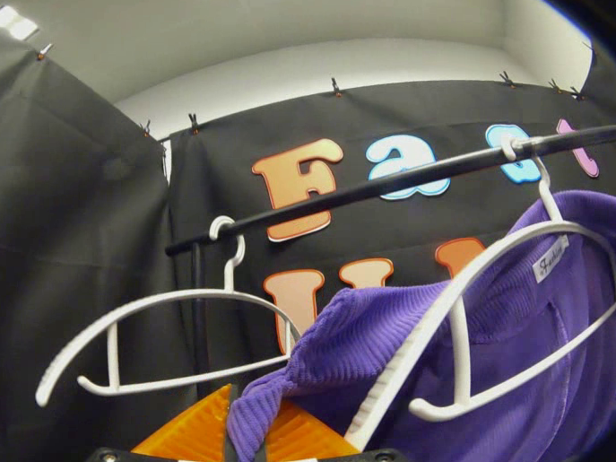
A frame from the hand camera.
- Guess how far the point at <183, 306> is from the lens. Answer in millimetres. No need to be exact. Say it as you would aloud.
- Seven hundred forty-one millimetres.
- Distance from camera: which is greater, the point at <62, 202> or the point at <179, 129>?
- The point at <179, 129>.
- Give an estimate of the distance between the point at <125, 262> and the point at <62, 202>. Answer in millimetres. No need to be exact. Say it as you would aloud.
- Two hundred forty-one millimetres.
